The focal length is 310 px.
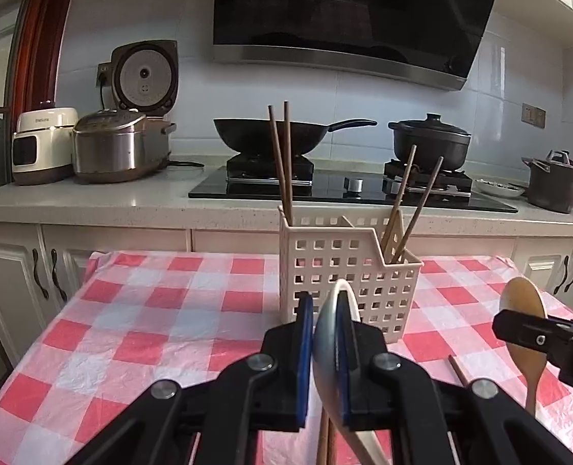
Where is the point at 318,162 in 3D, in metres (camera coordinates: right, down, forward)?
(0.110, -0.247, 1.098)

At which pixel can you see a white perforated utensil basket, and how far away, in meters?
[350,265], 0.302 meters

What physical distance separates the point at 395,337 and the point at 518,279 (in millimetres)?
217

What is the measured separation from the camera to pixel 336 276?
0.30 m

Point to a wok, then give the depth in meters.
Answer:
[247, 137], 0.732 meters

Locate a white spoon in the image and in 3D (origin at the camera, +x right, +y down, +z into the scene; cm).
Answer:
(329, 333), at (1.5, 3.6, 10.8)

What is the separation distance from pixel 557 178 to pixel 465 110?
521 millimetres

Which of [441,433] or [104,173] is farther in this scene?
[104,173]

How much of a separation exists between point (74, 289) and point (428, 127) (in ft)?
3.21

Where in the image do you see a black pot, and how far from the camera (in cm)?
(430, 139), 74.2 cm

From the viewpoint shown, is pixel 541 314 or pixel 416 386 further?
pixel 541 314

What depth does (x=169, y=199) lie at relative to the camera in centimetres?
59.2

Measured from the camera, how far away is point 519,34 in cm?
94.7

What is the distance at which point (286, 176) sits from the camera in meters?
0.31

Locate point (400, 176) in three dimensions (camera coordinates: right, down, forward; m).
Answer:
(0.316, -0.157, 0.830)

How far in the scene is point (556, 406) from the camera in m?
0.20

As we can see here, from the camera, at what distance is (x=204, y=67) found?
991 millimetres

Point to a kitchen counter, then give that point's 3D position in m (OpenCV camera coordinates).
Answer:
(96, 205), at (-0.381, -0.051, 0.544)

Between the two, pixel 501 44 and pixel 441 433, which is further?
pixel 501 44

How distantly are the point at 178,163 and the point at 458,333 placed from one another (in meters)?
0.94

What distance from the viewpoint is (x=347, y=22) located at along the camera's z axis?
32.06 inches

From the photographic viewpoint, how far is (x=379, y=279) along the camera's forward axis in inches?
12.31
